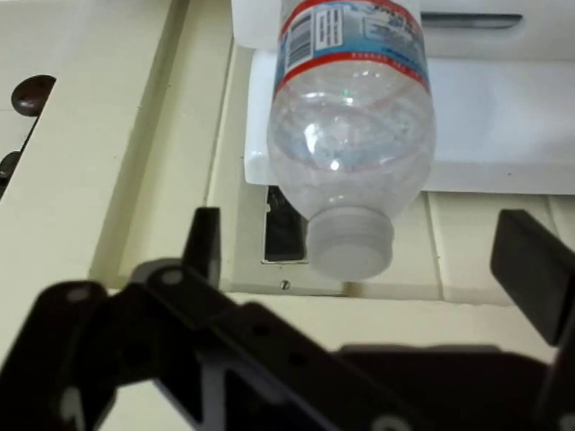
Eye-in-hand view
In the robot's view, is the round whitish cap located at (349, 243) wider than 1.4 cm? (Y/N) Y
Toward the round whitish cap located at (349, 243), how far does the blue-and-white wraparound label located at (356, 42) need to go in each camera direction: left/right, up/down, forward/back? I need it in centimeters. left 0.5 cm, then down 6.9 cm, then back 1.6 cm
